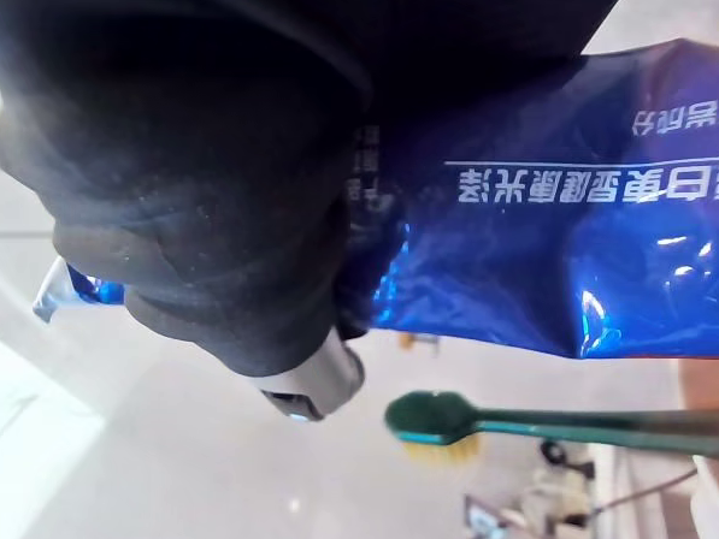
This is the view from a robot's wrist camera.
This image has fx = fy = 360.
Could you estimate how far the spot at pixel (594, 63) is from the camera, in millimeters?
approx. 86 mm
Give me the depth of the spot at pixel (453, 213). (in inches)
approx. 3.6 in
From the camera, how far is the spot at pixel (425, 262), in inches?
approx. 3.8 in
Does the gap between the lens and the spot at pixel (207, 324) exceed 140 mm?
no
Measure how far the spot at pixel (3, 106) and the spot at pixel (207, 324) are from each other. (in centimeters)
approx. 4.8 cm
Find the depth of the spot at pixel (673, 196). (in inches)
approx. 3.0 in
